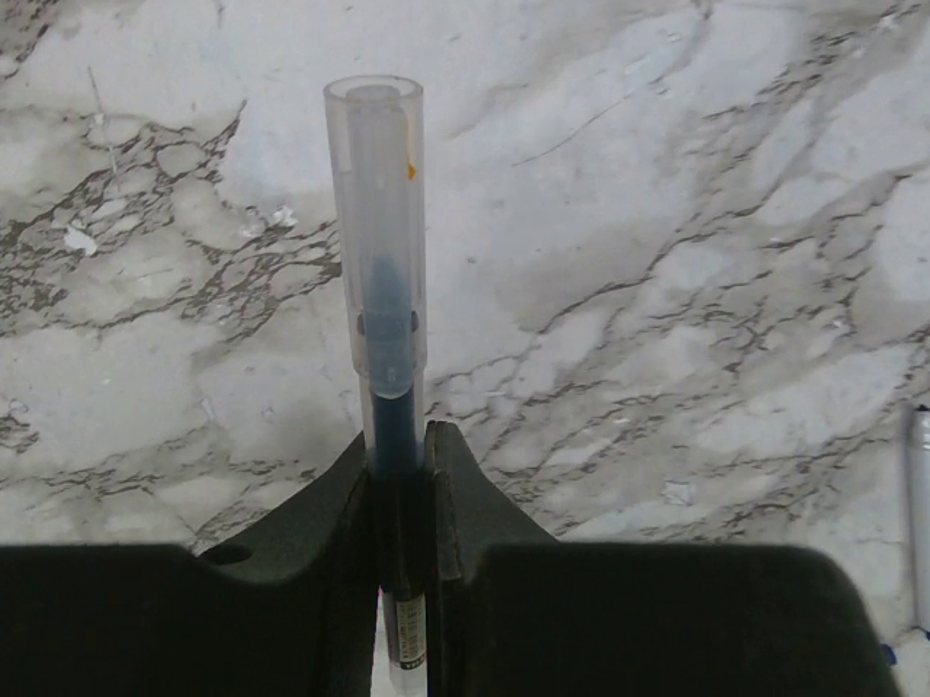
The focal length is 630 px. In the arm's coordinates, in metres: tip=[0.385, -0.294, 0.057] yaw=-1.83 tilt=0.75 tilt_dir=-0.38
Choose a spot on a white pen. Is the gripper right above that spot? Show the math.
White pen: at (927, 463)
Where the gripper would land: (398, 402)
Offset right in the image ~ 0.172 m
Offset up in the image ~ -0.024 m
Image right, in the arm's axes = (cos(yaw), sin(yaw)) = (cos(-1.83), sin(-1.83)) = (-0.256, -0.967)
Image up, in the arm's axes = (-sin(yaw), cos(yaw)) = (0.967, -0.256)
Move = offset right * image right + offset up * image up = 0.172 * (-0.256, -0.967) + (-0.024) * (0.967, -0.256) = (-0.067, -0.160) m
New position = tip + move = (0.385, -0.294) + (-0.067, -0.160) = (0.318, -0.454) m
Length of the move = sqrt((-0.067)**2 + (-0.160)**2) = 0.173 m
Lined up (within 0.02 m)? 0.173 >= 0.02, so no
